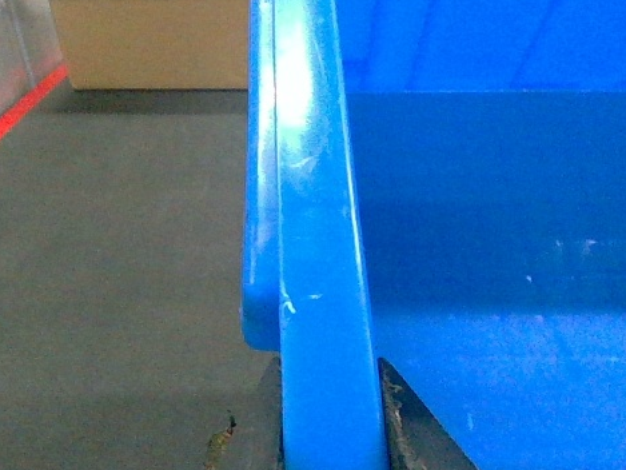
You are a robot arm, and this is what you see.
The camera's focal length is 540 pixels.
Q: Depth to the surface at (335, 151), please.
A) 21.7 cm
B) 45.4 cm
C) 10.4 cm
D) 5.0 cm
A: C
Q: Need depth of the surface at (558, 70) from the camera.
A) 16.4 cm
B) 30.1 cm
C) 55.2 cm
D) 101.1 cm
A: B
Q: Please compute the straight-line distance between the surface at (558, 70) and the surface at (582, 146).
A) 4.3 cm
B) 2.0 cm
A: A
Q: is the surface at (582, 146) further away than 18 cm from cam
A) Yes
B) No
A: A
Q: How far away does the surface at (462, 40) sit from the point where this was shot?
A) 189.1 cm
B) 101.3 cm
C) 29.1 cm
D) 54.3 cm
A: C
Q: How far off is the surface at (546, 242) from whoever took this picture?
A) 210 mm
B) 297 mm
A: B
